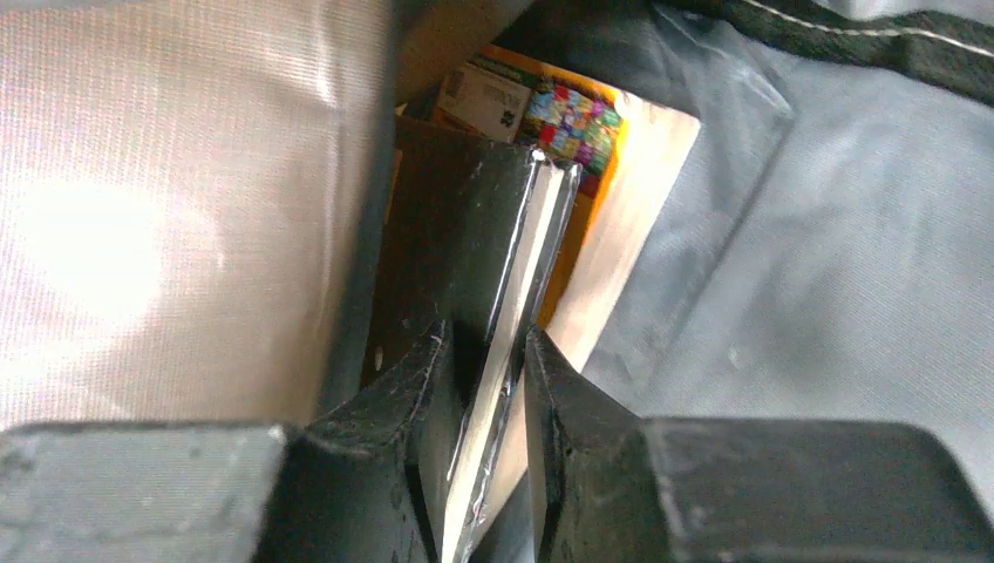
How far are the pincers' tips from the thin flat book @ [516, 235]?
3.8 centimeters
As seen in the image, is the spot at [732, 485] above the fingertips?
no
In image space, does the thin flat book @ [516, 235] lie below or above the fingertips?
above
